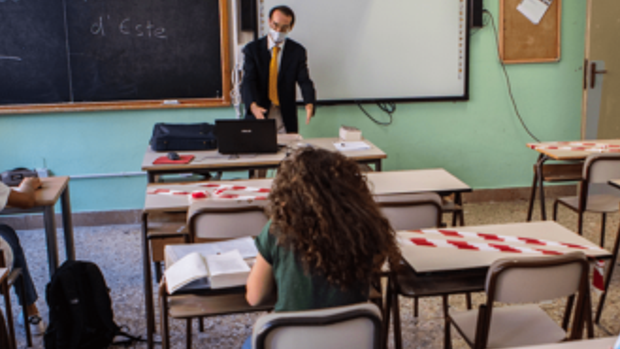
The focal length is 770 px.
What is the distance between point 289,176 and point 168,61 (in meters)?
3.95

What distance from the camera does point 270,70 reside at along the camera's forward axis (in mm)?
5689

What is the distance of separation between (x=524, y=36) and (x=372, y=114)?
140cm

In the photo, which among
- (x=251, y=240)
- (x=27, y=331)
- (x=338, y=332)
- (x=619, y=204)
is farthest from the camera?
(x=619, y=204)

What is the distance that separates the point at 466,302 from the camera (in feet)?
13.2

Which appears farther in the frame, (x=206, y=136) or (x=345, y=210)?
(x=206, y=136)

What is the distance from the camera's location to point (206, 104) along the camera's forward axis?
6029 millimetres

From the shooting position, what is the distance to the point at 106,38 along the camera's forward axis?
5.84 meters

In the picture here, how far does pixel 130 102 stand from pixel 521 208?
3.18m

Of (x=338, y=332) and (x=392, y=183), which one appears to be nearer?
(x=338, y=332)

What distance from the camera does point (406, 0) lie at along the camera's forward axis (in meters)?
6.10

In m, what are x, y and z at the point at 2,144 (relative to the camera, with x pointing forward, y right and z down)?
(5.89, -2.23, -0.21)

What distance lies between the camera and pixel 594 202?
15.1ft

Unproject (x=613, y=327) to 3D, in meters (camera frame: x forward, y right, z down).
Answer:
(3.71, 1.52, 0.76)

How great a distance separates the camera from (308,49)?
604 cm

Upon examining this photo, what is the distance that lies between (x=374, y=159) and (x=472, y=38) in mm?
2053

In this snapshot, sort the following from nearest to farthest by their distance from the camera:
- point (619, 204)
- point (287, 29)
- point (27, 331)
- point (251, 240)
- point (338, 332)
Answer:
1. point (338, 332)
2. point (251, 240)
3. point (27, 331)
4. point (619, 204)
5. point (287, 29)

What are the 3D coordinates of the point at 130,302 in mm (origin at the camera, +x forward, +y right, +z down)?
(4300, -976, 706)

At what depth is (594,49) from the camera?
6134mm

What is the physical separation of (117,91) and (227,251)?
11.1 feet

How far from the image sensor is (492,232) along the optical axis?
3.17 metres

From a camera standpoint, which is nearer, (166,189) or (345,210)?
(345,210)

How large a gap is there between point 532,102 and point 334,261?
473 centimetres
